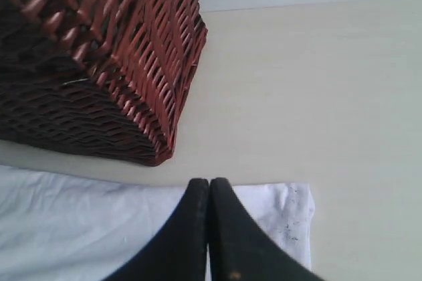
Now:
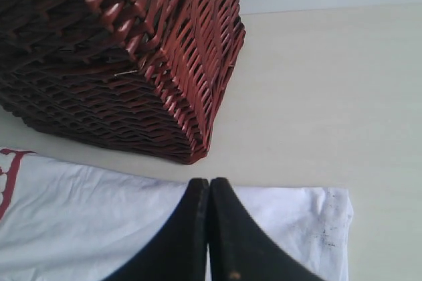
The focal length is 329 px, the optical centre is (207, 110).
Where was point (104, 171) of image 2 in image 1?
[67, 177]
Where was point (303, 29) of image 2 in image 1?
[265, 25]
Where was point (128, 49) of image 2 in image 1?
[76, 58]
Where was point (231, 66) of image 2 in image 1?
[194, 65]
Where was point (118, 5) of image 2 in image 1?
[58, 13]
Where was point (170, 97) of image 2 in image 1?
[128, 102]
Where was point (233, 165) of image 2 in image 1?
[199, 165]
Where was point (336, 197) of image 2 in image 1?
[298, 192]
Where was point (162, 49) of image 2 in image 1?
[113, 56]
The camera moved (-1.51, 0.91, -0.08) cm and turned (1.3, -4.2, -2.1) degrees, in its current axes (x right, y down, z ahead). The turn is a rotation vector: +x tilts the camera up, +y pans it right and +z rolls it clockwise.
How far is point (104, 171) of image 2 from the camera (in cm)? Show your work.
Match in image 1: (67, 177)
Lens distortion: small
Corrected for the turn = (67, 177) rotated by (-1.3, 4.2, 2.1) degrees = (92, 178)
Disparity in x = 92 − 104 = -12 px
Pixels from centre = 92 − 207 = -115 px
Depth = (focal length × move right − pixels from centre × move ahead) ÷ disparity = (329 × (-1.51) − (-115) × (-0.08)) ÷ (-12) = (-496.79 − 9.2) ÷ (-12) = -505.99 ÷ (-12) = 42.2 cm
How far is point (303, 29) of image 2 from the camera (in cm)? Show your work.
Match in image 1: (265, 25)
Lens distortion: small
Corrected for the turn = (265, 25) rotated by (-1.3, 4.2, 2.1) degrees = (293, 34)
Disparity in x = 293 − 303 = -10 px
Pixels from centre = 293 − 207 = 86 px
Depth = (focal length × move right − pixels from centre × move ahead) ÷ disparity = (329 × (-1.51) − 86 × (-0.08)) ÷ (-10) = (-496.79 − (-6.88)) ÷ (-10) = -489.91 ÷ (-10) = 49.0 cm
